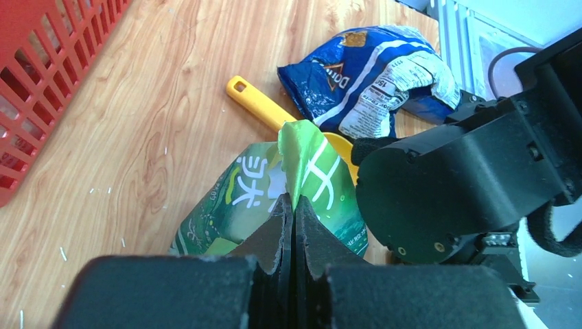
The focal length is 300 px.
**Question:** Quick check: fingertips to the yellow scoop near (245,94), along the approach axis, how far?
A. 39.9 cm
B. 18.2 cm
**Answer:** B.

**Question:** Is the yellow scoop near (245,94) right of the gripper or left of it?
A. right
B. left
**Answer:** B.

